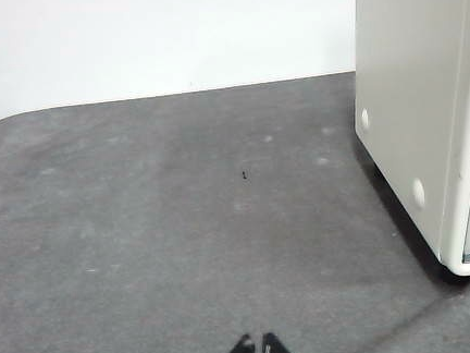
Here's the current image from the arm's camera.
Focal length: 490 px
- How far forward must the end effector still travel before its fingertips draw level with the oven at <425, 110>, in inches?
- 6.3 in
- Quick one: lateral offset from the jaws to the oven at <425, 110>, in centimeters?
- right: 9.1 cm
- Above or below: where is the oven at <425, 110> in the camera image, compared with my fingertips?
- above
